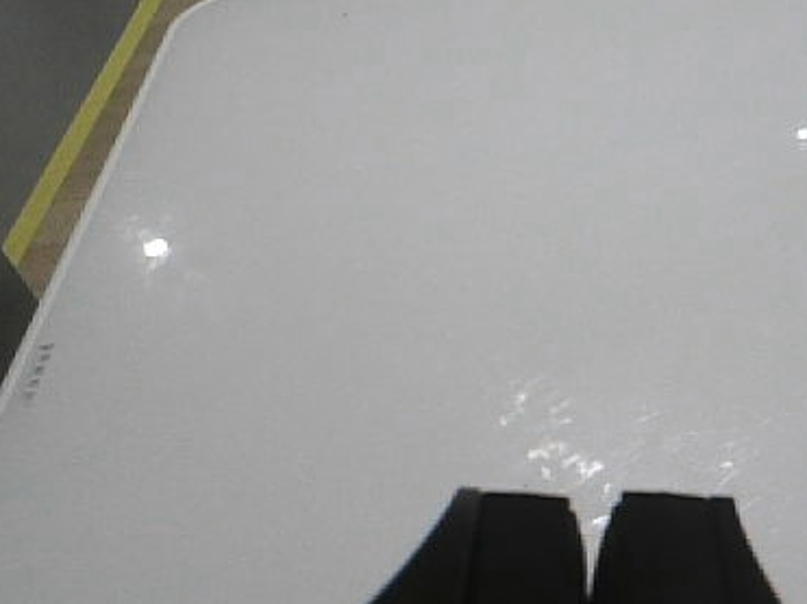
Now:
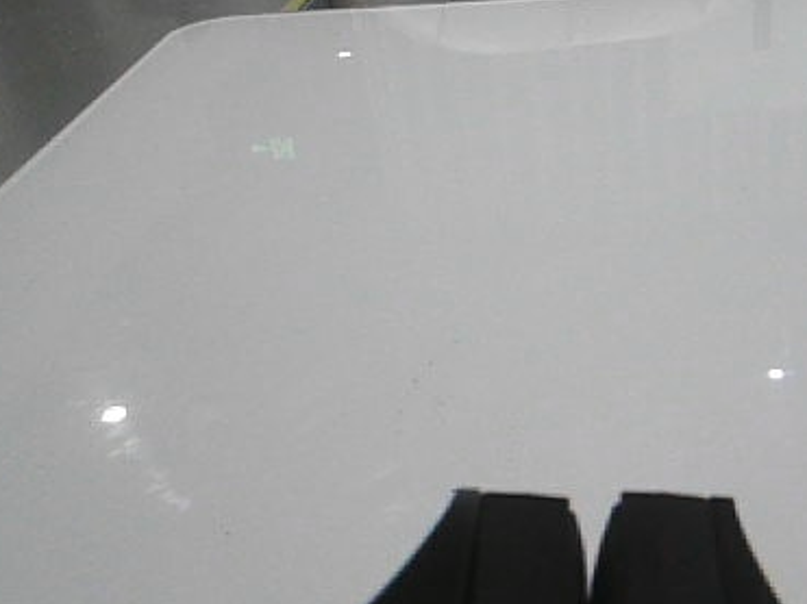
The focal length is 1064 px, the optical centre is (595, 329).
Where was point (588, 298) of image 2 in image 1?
[649, 415]
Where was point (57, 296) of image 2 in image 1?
[145, 429]
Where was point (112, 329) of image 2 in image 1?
[205, 473]
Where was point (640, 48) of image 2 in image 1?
[665, 24]
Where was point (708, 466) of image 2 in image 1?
out of view
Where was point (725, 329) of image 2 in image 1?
[784, 454]
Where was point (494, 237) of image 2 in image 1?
[549, 329]
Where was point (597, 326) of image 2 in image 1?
[661, 455]
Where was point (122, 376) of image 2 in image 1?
[228, 539]
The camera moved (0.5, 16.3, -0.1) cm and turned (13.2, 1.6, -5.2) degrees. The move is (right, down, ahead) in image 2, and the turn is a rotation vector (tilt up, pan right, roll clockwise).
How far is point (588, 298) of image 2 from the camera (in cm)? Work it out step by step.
In image 1: (649, 415)
Lens distortion: small
Corrected for the turn = (649, 415) rotated by (-13.2, -1.6, 5.2) degrees = (601, 674)
Disparity in y = 674 - 298 = 376 px
Pixels from centre = 674 - 329 = 345 px
Depth = (focal length * move down - pixels from centre * move ahead) / disparity = (1064 * 16.3 - 345 * (-0.1)) / 376 = (17343.2 - (-34.5)) / 376 = 17377.7 / 376 = 46.2 cm
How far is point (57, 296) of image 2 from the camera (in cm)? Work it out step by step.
In image 1: (145, 429)
Lens distortion: small
Corrected for the turn = (145, 429) rotated by (-13.2, -1.6, 5.2) degrees = (69, 643)
Disparity in y = 643 - 296 = 347 px
Pixels from centre = 643 - 329 = 314 px
Depth = (focal length * move down - pixels from centre * move ahead) / disparity = (1064 * 16.3 - 314 * (-0.1)) / 347 = (17343.2 - (-31.4)) / 347 = 17374.6 / 347 = 50.1 cm
